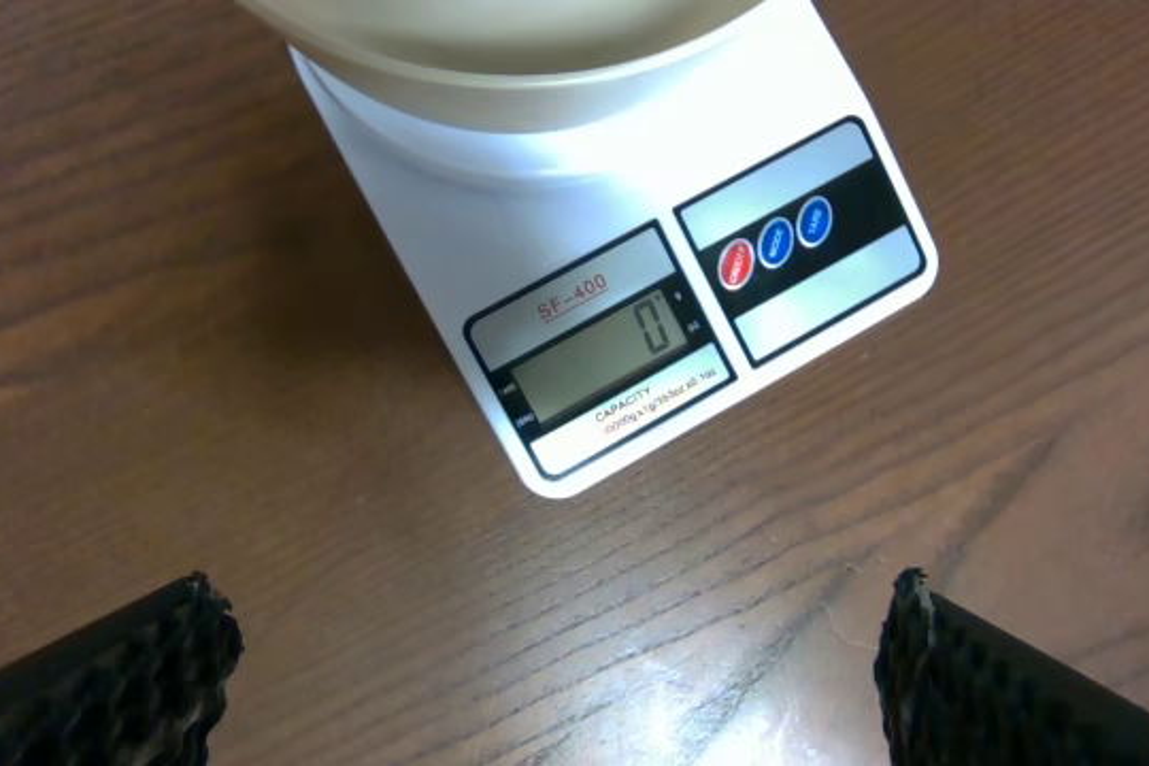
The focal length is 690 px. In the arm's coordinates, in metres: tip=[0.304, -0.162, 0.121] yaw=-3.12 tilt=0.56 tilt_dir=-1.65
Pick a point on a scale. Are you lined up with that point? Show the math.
Scale: at (611, 320)
Spot straight below the gripper: (533, 527)
Error right in the image ≈ 0.021 m
Error up in the image ≈ 0.065 m
Image right, in the arm's axes = (cos(yaw), sin(yaw)) = (cos(-3.12), sin(-3.12)) = (-1.000, -0.022)
Image up, in the arm's axes = (-sin(yaw), cos(yaw)) = (0.022, -1.000)
Move = error right × image right + error up × image up = 0.021 × (-1.000, -0.022) + 0.065 × (0.022, -1.000) = (-0.020, -0.065) m
New position = tip + move = (0.304, -0.162) + (-0.020, -0.065) = (0.284, -0.227) m
Length of the move = √((-0.020)² + (-0.065)²) = 0.068 m
Lined up (within 0.02 m)? 0.068 ≥ 0.02, so no
